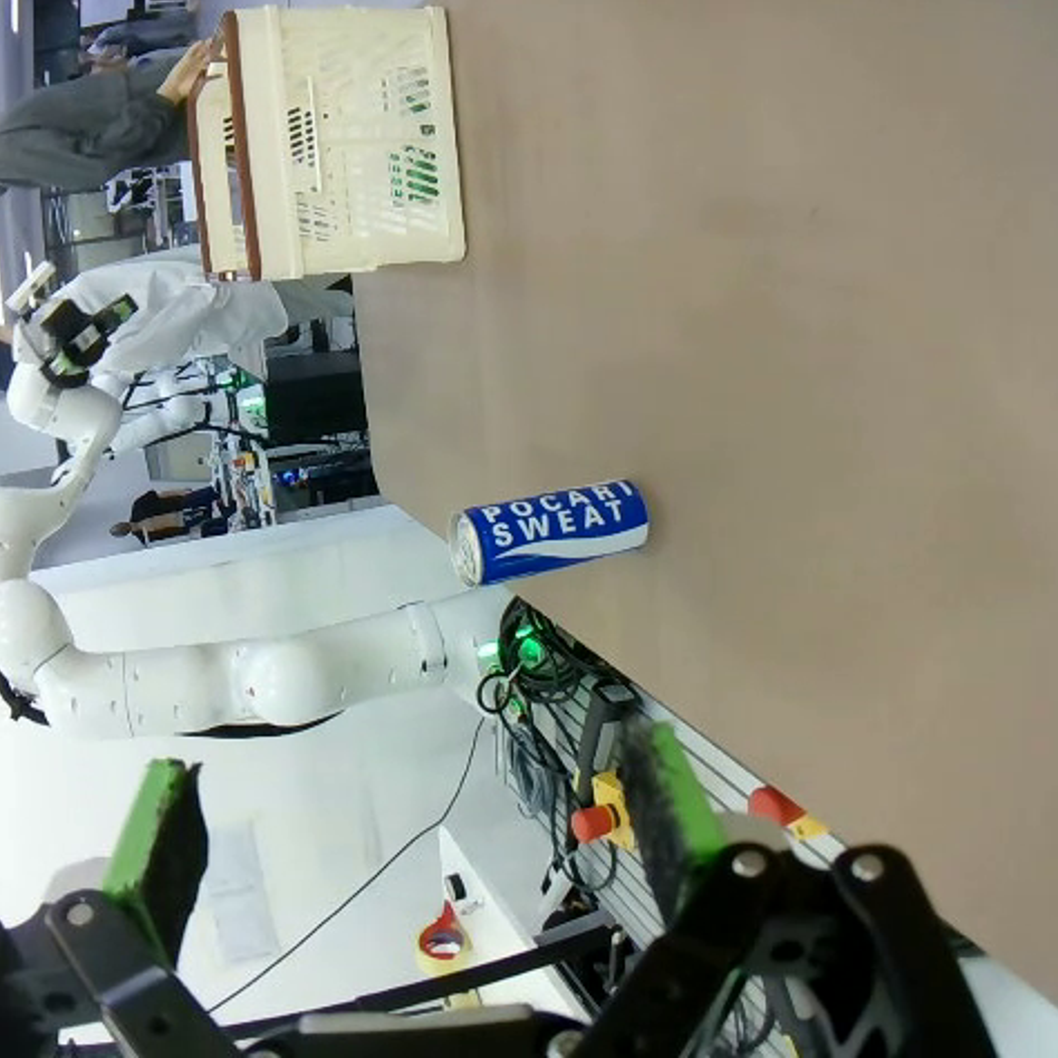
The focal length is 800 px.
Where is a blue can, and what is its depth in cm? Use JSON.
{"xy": [550, 532], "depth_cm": 51.2}
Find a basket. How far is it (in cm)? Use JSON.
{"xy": [322, 108], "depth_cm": 63.0}
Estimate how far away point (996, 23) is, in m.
0.209
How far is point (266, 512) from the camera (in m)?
3.083
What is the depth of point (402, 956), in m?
2.350
